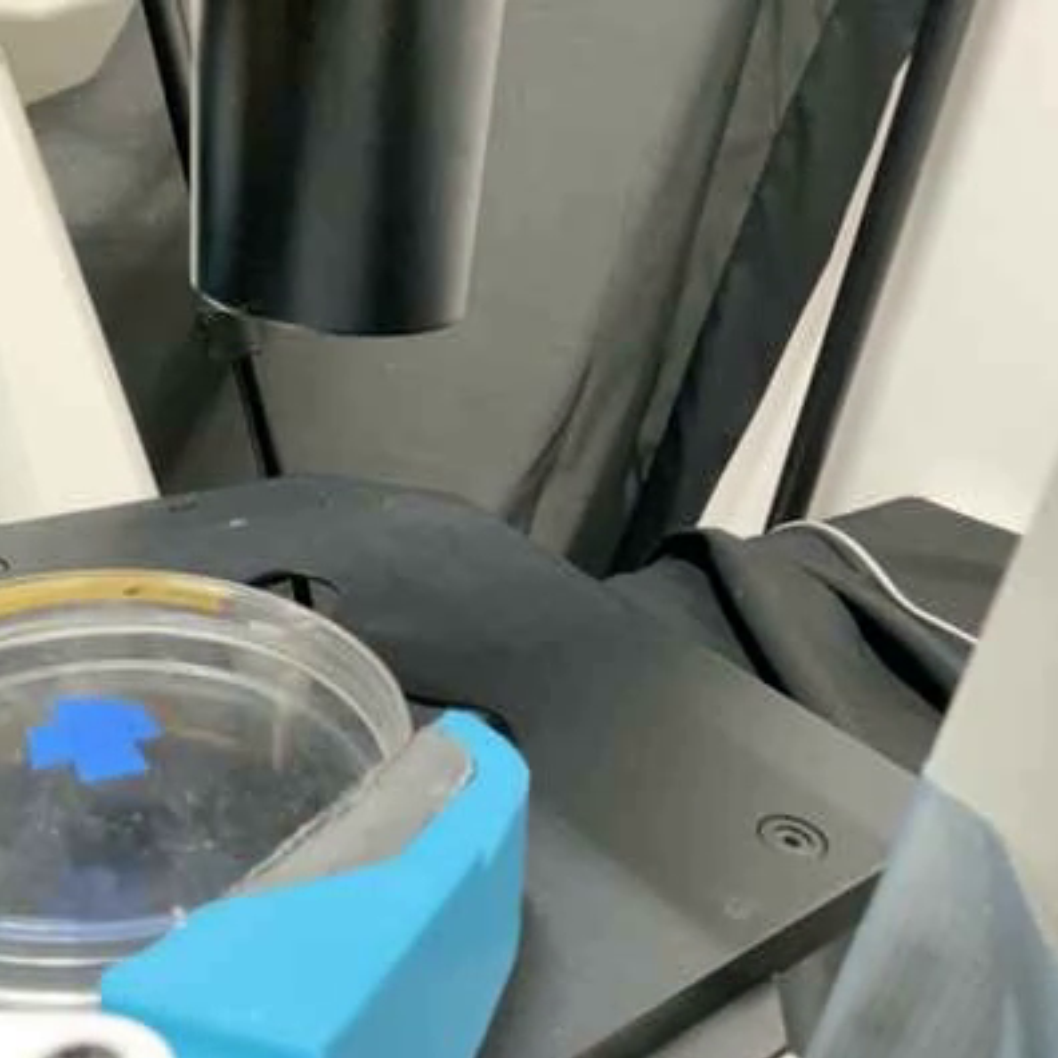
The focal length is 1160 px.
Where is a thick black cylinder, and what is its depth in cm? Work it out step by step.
Pixel: (343, 161)
Edge pixels: (183, 168), (482, 168)
Size in pixels = 482 − 183 = 299 px
True size ≈ 4.7 cm
Distance = focal length × true size ÷ size in pixels = 1160 × 4.7 ÷ 299 = 18.2 cm
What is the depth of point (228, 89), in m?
0.171
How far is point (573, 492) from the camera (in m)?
1.058
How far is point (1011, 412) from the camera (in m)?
0.907
